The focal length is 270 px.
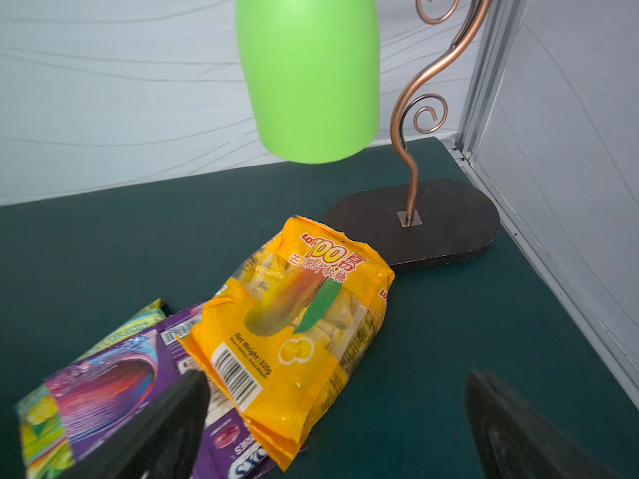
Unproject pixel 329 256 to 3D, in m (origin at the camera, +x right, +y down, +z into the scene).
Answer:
(0.011, 0.016, 0.272)

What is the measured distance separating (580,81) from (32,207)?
81.7 cm

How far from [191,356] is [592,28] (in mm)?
510

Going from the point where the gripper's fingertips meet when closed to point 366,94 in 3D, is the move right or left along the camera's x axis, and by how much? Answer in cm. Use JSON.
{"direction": "right", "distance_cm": 2.3}

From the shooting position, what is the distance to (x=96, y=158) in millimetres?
462

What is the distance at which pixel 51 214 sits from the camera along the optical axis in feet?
1.512

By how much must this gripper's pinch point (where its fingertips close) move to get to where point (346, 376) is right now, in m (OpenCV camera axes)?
(0.018, 0.060, 0.134)

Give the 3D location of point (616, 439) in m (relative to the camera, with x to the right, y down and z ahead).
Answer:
(0.239, 0.151, 0.206)

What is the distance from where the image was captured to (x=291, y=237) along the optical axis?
0.300 m

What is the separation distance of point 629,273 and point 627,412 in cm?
13.9

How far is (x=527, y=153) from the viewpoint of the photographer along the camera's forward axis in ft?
1.278

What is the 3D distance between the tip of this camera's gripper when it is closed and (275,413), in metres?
0.131

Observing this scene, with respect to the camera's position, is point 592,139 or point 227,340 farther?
point 592,139

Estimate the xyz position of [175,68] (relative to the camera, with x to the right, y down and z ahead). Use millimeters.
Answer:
(-201, -223, 383)

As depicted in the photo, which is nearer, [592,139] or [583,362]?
[583,362]

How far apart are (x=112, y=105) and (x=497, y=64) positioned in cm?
59.3

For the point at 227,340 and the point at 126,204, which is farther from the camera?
the point at 126,204

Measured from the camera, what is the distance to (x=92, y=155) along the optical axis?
45.7 centimetres

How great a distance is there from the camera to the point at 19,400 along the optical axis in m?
0.283

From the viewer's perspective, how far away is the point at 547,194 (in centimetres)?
36.6

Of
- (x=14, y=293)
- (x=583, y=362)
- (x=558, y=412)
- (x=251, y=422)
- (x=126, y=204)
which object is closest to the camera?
(x=251, y=422)

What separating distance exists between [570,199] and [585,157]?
0.051 m

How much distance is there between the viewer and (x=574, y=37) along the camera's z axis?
29.3cm

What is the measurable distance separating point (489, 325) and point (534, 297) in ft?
0.216

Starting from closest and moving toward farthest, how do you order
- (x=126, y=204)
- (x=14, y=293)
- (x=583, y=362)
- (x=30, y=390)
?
(x=583, y=362) → (x=30, y=390) → (x=14, y=293) → (x=126, y=204)

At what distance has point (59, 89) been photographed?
15.12 inches

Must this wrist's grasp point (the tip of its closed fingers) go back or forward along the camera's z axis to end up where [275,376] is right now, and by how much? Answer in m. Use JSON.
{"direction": "forward", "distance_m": 0.117}
